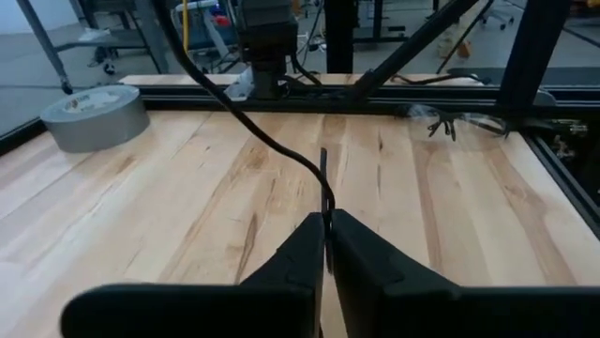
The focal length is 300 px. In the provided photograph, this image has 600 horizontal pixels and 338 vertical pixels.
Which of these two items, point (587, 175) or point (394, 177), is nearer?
point (394, 177)

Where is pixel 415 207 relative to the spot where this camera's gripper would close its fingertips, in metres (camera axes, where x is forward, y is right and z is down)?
(0.192, 0.103, 0.016)

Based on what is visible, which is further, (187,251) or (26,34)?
(26,34)

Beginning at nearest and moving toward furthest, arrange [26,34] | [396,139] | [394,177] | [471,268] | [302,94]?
[471,268] → [394,177] → [396,139] → [302,94] → [26,34]

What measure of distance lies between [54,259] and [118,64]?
3653 mm

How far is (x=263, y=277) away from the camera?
0.06m

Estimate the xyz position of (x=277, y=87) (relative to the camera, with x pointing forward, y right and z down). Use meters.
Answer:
(0.488, -0.039, -0.135)

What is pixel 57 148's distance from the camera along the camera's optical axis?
44.8cm

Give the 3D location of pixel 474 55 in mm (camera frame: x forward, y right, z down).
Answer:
(2773, 1590, -1066)

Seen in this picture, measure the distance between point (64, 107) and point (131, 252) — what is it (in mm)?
312

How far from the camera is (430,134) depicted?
0.39 m

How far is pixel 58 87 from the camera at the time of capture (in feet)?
9.16

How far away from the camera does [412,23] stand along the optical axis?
3.32 meters

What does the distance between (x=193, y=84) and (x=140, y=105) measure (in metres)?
0.16

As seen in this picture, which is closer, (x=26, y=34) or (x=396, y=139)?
(x=396, y=139)

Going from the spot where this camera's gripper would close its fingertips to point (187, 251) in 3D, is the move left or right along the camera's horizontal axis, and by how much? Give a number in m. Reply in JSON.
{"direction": "left", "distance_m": 0.114}

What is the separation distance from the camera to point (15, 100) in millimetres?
2598

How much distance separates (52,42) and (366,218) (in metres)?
3.45

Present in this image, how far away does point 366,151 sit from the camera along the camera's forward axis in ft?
1.27

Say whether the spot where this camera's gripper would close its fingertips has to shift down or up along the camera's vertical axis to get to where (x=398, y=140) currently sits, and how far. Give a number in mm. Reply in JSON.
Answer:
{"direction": "up", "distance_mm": 61}

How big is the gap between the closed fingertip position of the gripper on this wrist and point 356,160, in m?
0.27

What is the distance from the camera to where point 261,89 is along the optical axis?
0.49 metres

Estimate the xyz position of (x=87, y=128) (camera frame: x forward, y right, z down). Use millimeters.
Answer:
(418, -298, -60)

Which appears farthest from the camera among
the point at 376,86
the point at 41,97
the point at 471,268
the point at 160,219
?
the point at 41,97

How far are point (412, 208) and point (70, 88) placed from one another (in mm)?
3368

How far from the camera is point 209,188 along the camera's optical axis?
34.8cm

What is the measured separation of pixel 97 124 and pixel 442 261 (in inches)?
18.05
